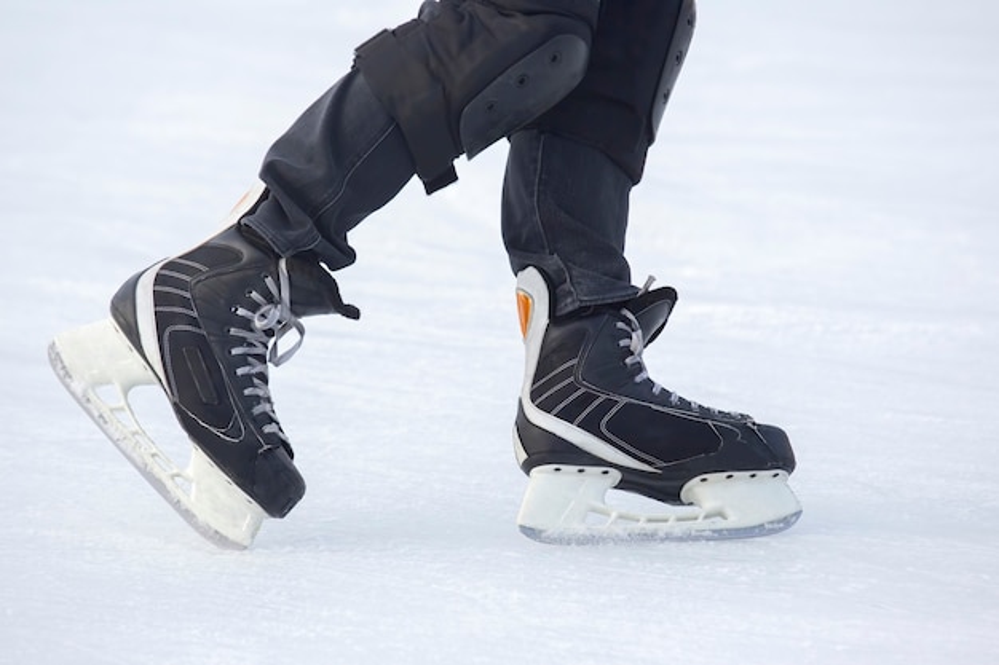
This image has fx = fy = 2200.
- Find the depth of the black ice skate located at (203, 375).
A) 1.12 meters B) 4.78 meters C) 2.31 meters D) 9.90 meters
- C)
- Find the depth of the skate tongue located at (316, 289).
A) 1.49 meters B) 0.94 meters C) 2.36 meters
- C)
- Find the depth of the laced skate lacing located at (267, 343).
A) 1.17 meters B) 2.36 meters
- B)
- Find the depth of the black knee padding panel located at (524, 93).
A) 0.49 meters B) 2.32 meters C) 0.23 meters D) 1.07 meters
- B)
- Find the depth of the point at (292, 149).
A) 2.31 meters B) 5.12 meters C) 3.44 meters
- A)
